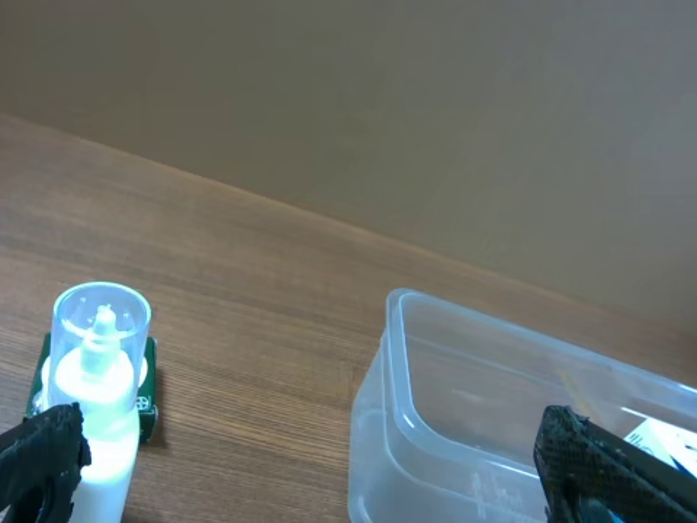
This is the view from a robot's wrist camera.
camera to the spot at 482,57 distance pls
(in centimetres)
53.3 cm

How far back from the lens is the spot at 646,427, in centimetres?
33.9 cm

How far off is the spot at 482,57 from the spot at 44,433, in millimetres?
560 mm

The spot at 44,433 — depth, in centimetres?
7.8 cm

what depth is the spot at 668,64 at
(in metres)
0.542 m

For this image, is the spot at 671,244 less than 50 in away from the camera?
Yes

